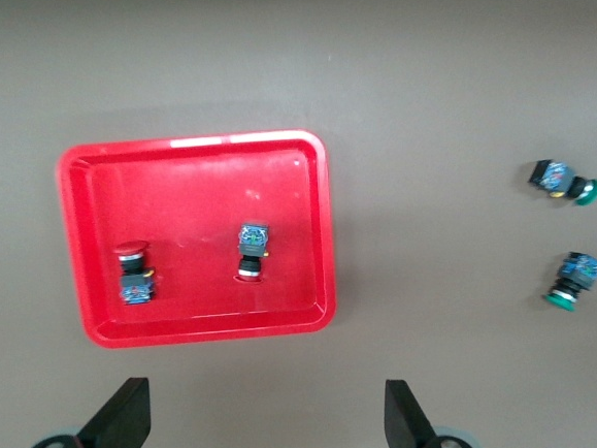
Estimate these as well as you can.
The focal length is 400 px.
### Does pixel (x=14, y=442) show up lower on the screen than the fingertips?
yes

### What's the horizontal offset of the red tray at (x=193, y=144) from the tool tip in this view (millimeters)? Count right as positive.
-113

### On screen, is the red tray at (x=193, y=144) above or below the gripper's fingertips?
above

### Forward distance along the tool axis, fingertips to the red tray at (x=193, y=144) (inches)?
13.2

